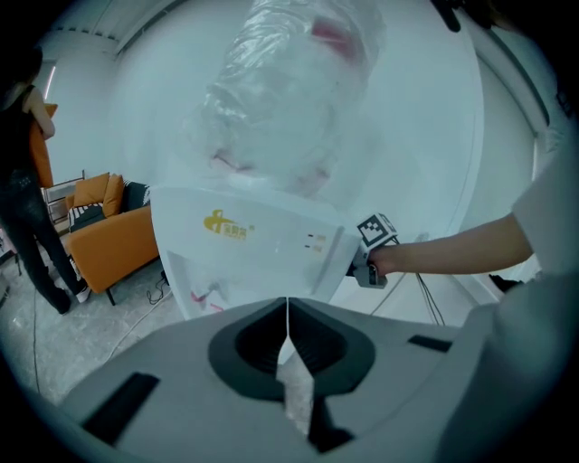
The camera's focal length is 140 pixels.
point (196, 259) observed depth: 23.9 cm
point (324, 143) distance from viewpoint: 47.3 cm
point (330, 146) range from camera: 47.1 cm
camera range to point (406, 259): 23.5 cm
